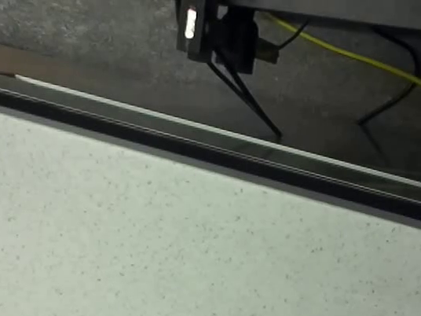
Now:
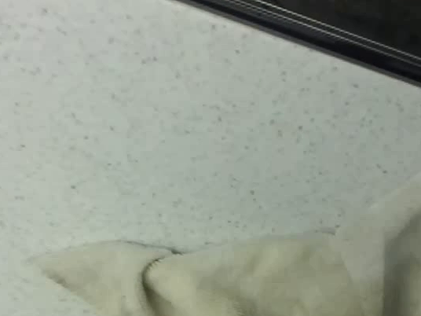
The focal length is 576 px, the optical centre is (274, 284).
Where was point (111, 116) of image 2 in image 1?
[285, 291]
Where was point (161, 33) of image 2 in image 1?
[327, 231]
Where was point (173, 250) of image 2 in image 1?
out of view
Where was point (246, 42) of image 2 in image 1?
[395, 235]
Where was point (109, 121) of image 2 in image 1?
[283, 295]
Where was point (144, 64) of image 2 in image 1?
[313, 253]
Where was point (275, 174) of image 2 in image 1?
out of view
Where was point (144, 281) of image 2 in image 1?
out of view
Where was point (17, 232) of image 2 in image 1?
out of view
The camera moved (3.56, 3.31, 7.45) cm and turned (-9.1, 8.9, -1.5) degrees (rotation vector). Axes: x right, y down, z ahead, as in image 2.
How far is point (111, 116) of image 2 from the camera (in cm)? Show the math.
Match in image 1: (285, 291)
Lens distortion: small
Without the rotation = (285, 291) rotated by (9.1, -8.9, 1.5) degrees = (196, 197)
Parallax in x = 196 - 111 = 85 px
Pixels from centre = 196 - 274 = -78 px
Depth = (focal length · move right - pixels from centre · move ahead) / parallax = (576 · 3.56 - (-78) · 7.45) / 85 = (2050.56 - (-581.1)) / 85 = 2631.66 / 85 = 31.0 cm
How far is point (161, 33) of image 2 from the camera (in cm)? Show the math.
Match in image 1: (327, 231)
Lens distortion: small
Without the rotation = (327, 231) rotated by (9.1, -8.9, 1.5) degrees = (240, 137)
Parallax in y = 137 - 33 = 104 px
Pixels from centre = 137 - 284 = -147 px
Depth = (focal length · move down - pixels from centre · move ahead) / parallax = (576 · 3.31 - (-147) · 7.45) / 104 = (1906.56 - (-1095.15)) / 104 = 3001.71 / 104 = 28.9 cm
